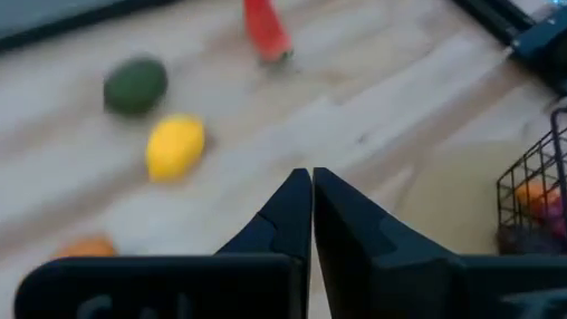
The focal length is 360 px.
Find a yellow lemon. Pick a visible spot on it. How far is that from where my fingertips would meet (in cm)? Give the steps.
Where the fingertips would meet: at (310, 185), depth ≈ 11.0 cm
Yellow lemon: at (175, 145), depth ≈ 34.8 cm
Forward = object depth - fingertip depth = 34.8 - 11.0 = 23.8 cm
Right of the fingertips ≈ -10.8 cm
Down from the fingertips ≈ 0.4 cm
Straight-line distance = √(forward² + right² + down²) = √(23.8² + (-10.8)² + 0.4²) = 26.1 cm
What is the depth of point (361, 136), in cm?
44.0
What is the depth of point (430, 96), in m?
0.49
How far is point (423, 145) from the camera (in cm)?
44.9
